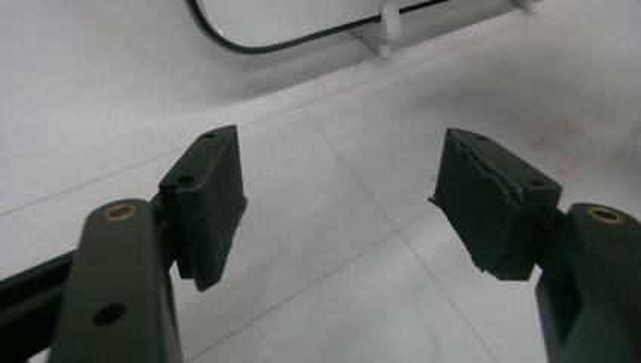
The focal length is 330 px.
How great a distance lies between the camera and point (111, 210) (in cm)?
7.6

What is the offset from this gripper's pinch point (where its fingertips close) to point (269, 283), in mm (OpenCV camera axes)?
(-27, 49, 34)

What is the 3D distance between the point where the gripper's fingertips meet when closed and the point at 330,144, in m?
0.08

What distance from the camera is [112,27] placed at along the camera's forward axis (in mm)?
211

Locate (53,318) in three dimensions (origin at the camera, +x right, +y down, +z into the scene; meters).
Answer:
(-0.051, 0.026, 0.062)

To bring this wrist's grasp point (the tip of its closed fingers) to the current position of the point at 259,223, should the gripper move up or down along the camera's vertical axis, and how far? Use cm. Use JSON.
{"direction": "down", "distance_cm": 2.4}

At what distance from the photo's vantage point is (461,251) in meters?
0.16

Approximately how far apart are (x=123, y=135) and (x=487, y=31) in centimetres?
27.8

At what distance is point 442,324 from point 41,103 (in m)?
0.23

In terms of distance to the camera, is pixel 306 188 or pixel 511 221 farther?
pixel 306 188

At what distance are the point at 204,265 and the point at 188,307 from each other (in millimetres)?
63

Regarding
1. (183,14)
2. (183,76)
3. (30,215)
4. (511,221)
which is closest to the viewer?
(511,221)

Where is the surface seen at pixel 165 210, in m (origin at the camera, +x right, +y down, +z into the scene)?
(-0.037, 0.007, 0.078)

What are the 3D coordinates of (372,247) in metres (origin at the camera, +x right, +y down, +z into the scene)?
(0.025, 0.031, 0.157)

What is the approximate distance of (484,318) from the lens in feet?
0.48

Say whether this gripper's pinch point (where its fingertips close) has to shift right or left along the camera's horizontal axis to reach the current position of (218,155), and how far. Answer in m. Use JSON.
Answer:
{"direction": "left", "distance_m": 0.033}

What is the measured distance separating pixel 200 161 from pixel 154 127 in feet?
0.36

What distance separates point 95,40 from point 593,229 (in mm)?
259

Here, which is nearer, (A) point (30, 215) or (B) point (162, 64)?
(A) point (30, 215)

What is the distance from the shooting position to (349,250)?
0.506 ft

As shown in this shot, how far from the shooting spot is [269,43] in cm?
18.0

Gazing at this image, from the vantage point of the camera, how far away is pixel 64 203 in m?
0.15

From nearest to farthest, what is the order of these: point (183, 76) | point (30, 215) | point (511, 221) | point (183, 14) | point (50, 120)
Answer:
point (511, 221), point (30, 215), point (50, 120), point (183, 76), point (183, 14)

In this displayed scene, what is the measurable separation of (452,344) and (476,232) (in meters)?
0.07

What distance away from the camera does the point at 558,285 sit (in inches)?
2.72

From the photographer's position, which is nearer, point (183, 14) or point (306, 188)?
point (306, 188)

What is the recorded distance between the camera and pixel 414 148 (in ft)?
0.63
